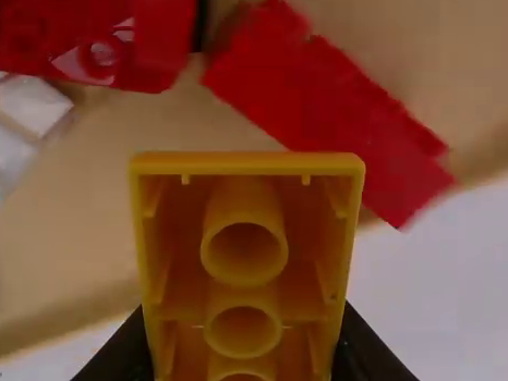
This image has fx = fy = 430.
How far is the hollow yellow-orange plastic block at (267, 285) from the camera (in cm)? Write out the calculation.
Physical size ≈ 3.4 cm
Endpoints: (142, 285), (346, 285)
Size in pixels = 346 - 142 = 204 px
Depth = focal length * physical size / size in pixels = 430 * 3.4 / 204 = 7.2 cm
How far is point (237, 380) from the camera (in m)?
0.086
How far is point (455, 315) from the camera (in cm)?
16.3
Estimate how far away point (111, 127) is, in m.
0.123
